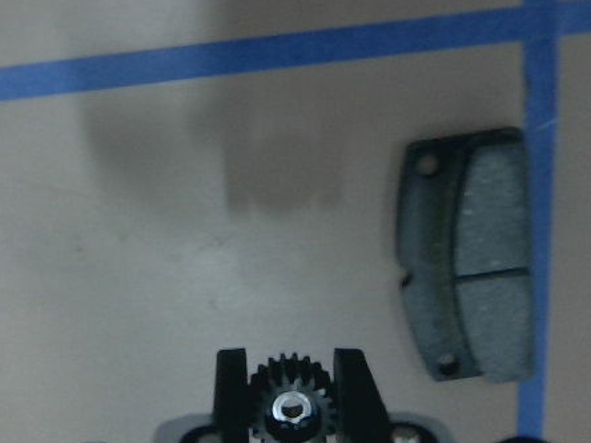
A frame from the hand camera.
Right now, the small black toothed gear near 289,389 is 1.2 centimetres from the gripper tips.
